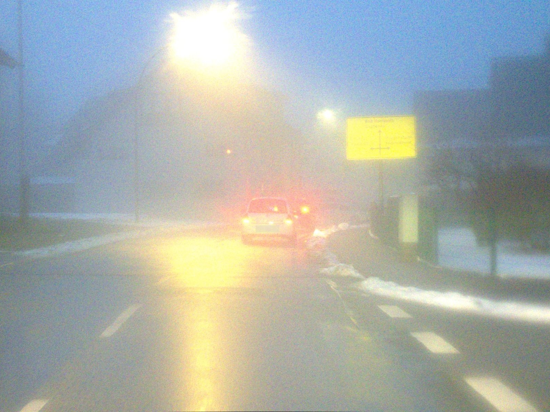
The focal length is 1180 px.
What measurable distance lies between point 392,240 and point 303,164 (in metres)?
4.65

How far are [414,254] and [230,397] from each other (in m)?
16.1

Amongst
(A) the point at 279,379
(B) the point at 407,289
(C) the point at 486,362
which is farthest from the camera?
(B) the point at 407,289

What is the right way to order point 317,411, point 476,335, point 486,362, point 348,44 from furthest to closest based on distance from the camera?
point 348,44
point 476,335
point 486,362
point 317,411

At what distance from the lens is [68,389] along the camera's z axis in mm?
8759

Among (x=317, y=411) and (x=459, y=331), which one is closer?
(x=317, y=411)

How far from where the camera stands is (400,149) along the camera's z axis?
1838 inches

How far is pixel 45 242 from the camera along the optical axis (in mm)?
26217

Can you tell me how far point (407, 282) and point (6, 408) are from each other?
972 cm

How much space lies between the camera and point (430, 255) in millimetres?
24087

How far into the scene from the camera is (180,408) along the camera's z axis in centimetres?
797

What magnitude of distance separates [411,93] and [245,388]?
38.6 m

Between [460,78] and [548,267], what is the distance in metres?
28.1

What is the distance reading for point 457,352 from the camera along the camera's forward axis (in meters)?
10.8

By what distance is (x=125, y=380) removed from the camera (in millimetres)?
9034

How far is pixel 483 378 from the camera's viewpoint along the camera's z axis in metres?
9.28

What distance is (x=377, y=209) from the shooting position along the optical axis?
46949 millimetres

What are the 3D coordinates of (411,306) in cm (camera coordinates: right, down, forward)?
(169, 123, 1456)

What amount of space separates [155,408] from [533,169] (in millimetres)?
17160

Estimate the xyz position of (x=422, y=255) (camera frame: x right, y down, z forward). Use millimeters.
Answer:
(3014, 998, 24100)

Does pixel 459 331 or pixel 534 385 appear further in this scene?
pixel 459 331

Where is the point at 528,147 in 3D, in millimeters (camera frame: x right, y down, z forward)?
(5871, -1349, 27343)
